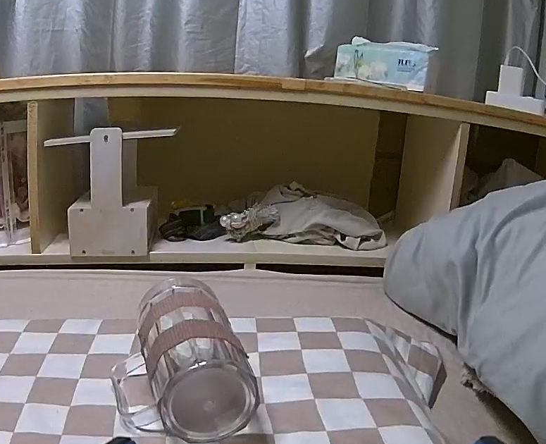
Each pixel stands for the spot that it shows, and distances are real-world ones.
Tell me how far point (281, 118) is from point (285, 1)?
25.3cm

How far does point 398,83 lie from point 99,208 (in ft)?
1.76

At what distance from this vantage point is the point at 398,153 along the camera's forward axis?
3.537ft

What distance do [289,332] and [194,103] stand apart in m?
0.63

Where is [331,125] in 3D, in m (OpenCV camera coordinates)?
(0.116, -0.198, 1.052)

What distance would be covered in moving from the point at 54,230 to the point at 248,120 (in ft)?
1.39

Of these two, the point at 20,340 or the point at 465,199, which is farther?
the point at 465,199

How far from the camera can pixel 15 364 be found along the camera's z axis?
1.377 ft

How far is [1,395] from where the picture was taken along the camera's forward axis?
0.37 m

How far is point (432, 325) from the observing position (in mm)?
708

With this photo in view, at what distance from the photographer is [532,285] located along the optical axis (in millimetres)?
510

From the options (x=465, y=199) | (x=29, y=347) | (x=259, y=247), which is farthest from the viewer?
(x=465, y=199)

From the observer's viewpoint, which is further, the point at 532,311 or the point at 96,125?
the point at 96,125

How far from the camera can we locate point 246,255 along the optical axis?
836 millimetres

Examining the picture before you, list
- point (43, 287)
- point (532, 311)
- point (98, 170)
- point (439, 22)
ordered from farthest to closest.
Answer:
point (439, 22)
point (98, 170)
point (43, 287)
point (532, 311)

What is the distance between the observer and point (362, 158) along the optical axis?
1.08 metres

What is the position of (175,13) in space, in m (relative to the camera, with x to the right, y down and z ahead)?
(-0.202, -0.432, 1.005)

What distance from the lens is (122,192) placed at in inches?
30.48

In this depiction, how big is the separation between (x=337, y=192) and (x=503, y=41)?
0.55 metres

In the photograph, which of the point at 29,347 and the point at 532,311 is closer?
the point at 29,347

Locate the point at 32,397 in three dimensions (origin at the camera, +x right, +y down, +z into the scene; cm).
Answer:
(-19.8, 13.3, 37.5)

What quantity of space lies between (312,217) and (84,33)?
617mm

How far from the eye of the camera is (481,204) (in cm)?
71.0
